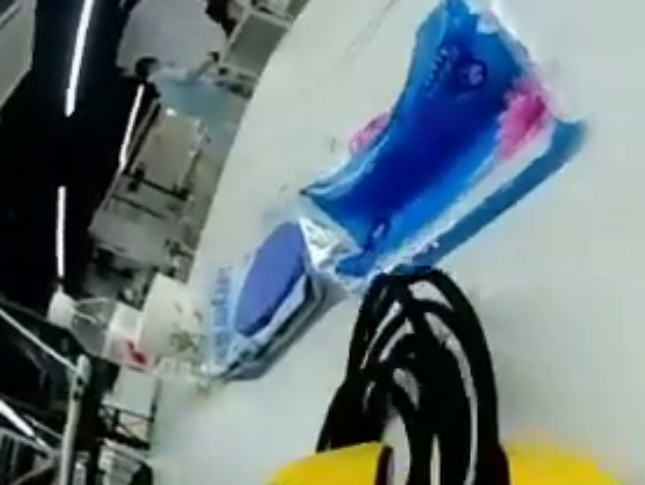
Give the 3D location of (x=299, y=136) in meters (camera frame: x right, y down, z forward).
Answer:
(-0.025, -0.107, 0.492)

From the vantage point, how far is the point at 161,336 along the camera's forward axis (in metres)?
0.415

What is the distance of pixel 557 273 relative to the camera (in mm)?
125

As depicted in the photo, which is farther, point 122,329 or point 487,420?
point 122,329

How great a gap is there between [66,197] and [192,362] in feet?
18.004

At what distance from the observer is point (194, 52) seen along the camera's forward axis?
17.144 ft

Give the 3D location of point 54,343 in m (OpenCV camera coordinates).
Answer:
(-0.456, 0.167, 0.721)

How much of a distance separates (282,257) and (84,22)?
16.510 feet

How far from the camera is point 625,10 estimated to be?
12.9 centimetres

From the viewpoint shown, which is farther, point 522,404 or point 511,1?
point 511,1

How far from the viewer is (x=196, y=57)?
5.233 metres

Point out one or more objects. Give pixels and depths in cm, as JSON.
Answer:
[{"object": "blue packet", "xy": [441, 157], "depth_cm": 19.5}]

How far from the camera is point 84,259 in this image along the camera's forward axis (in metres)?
5.259

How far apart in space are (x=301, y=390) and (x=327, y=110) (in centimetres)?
26.3

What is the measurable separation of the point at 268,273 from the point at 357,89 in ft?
0.515

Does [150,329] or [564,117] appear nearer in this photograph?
[564,117]

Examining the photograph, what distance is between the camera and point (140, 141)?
4.988 m

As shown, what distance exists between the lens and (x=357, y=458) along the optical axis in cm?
9.8
